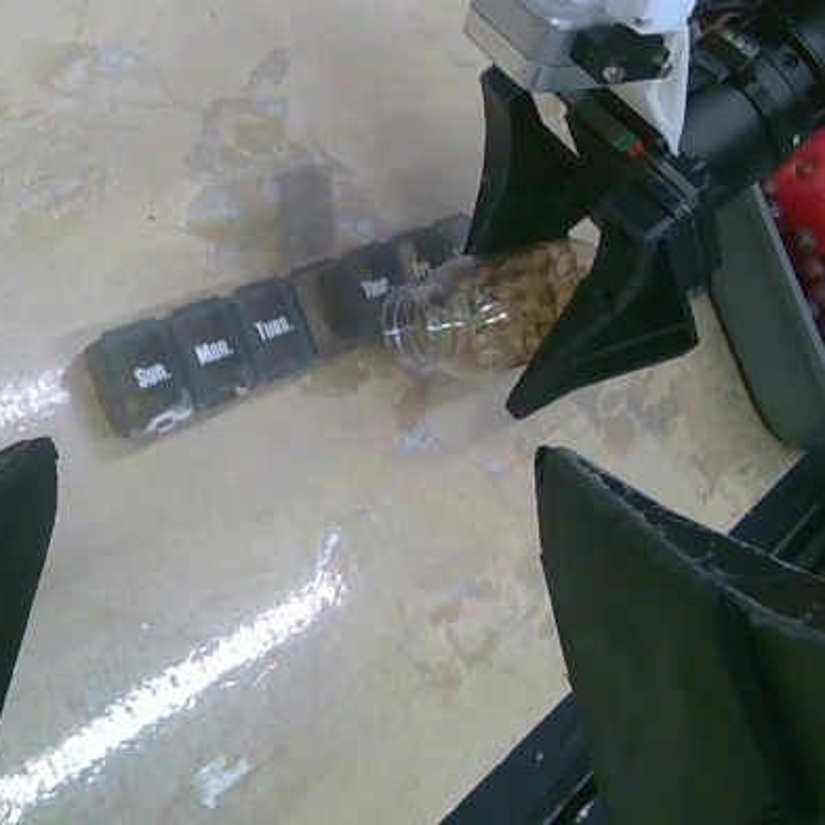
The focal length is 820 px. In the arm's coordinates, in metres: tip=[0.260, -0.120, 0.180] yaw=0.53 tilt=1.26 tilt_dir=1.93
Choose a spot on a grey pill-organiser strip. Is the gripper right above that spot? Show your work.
Grey pill-organiser strip: at (186, 363)
Spot straight below the gripper: (75, 550)
Error right in the image: about 0.027 m
Error up in the image: about 0.066 m
Image right, in the arm's axes = (cos(yaw), sin(yaw)) = (cos(0.53), sin(0.53)) = (0.863, 0.506)
Image up, in the arm's axes = (-sin(yaw), cos(yaw)) = (-0.506, 0.863)
Move = error right * image right + error up * image up = 0.027 * (0.863, 0.506) + 0.066 * (-0.506, 0.863) = (-0.010, 0.071) m
Target = tip + move = (0.260, -0.120) + (-0.010, 0.071) = (0.250, -0.049) m
Length of the move = sqrt((-0.010)^2 + 0.071^2) = 0.072 m
Lined up (within 0.02 m)? 0.072 >= 0.02, so no
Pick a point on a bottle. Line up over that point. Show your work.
Bottle: at (476, 318)
Spot straight below the gripper: (75, 550)
Error right in the image: about 0.128 m
Error up in the image: about 0.088 m
Image right, in the arm's axes = (cos(yaw), sin(yaw)) = (cos(0.53), sin(0.53)) = (0.863, 0.506)
Image up, in the arm's axes = (-sin(yaw), cos(yaw)) = (-0.506, 0.863)
Move = error right * image right + error up * image up = 0.128 * (0.863, 0.506) + 0.088 * (-0.506, 0.863) = (0.066, 0.141) m
Target = tip + move = (0.260, -0.120) + (0.066, 0.141) = (0.326, 0.021) m
Length of the move = sqrt(0.066^2 + 0.141^2) = 0.156 m
Lined up before the move (within 0.02 m)? 0.156 >= 0.02, so no
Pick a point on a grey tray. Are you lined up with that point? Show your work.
Grey tray: at (802, 405)
Spot straight below the gripper: (75, 550)
Error right in the image: about 0.409 m
Error up in the image: about 0.103 m
Image right, in the arm's axes = (cos(yaw), sin(yaw)) = (cos(0.53), sin(0.53)) = (0.863, 0.506)
Image up, in the arm's axes = (-sin(yaw), cos(yaw)) = (-0.506, 0.863)
Move = error right * image right + error up * image up = 0.409 * (0.863, 0.506) + 0.103 * (-0.506, 0.863) = (0.301, 0.296) m
Target = tip + move = (0.260, -0.120) + (0.301, 0.296) = (0.561, 0.176) m
Length of the move = sqrt(0.301^2 + 0.296^2) = 0.422 m
Lined up (within 0.02 m)? 0.422 >= 0.02, so no
